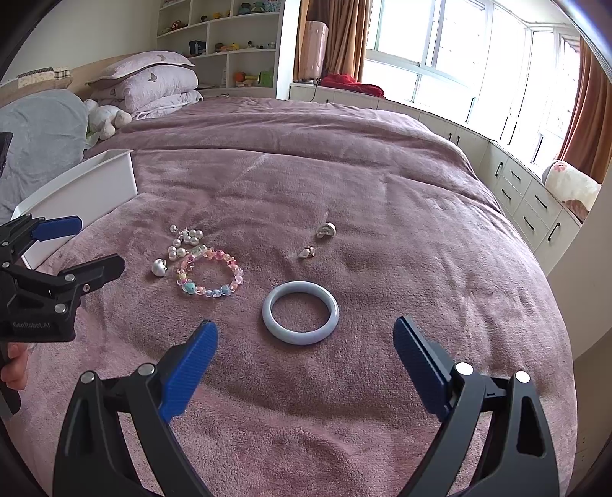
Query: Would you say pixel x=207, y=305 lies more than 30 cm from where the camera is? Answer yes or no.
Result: No
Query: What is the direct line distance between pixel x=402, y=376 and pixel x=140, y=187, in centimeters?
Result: Approximately 54.8 cm.
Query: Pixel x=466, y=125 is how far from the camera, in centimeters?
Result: 152.1 cm or so.
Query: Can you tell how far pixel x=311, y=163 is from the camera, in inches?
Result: I'd say 18.5 in.
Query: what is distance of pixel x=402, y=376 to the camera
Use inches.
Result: That's 6.8 in.
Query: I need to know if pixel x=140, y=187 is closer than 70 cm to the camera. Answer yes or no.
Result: Yes
